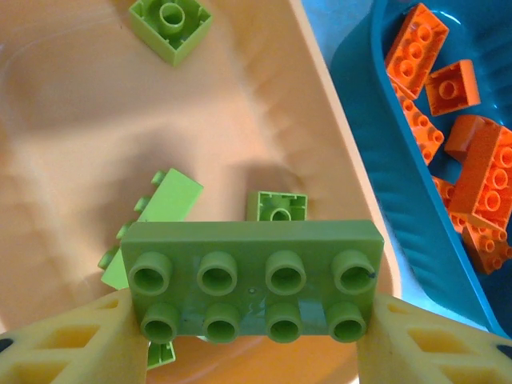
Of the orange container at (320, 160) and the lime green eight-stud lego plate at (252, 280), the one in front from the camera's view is the lime green eight-stud lego plate.
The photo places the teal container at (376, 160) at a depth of 8 in.
